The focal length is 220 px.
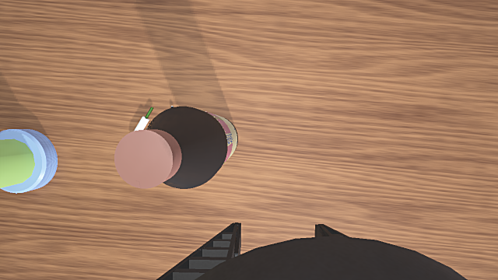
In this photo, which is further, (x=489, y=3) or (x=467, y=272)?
(x=467, y=272)

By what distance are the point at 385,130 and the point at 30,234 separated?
540mm

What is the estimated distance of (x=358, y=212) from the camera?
1.011 feet

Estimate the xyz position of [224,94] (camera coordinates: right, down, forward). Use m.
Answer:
(-0.035, -0.063, 0.304)

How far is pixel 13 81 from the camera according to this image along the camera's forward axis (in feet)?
1.018

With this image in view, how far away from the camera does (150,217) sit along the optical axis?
0.317m

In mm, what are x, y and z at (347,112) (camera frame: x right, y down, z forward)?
(137, -39, 300)

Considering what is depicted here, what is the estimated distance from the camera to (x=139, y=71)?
0.305m

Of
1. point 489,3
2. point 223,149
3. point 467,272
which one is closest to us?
point 223,149

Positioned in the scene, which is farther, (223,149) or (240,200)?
(240,200)

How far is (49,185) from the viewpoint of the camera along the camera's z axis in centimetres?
31.8

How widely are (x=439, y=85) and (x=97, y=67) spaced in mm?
477

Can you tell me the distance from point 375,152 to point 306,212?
0.129m

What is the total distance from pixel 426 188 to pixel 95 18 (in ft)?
1.718

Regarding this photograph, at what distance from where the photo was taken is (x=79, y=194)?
1.041 ft

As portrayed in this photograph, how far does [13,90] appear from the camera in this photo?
0.311m

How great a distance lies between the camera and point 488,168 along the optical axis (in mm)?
300
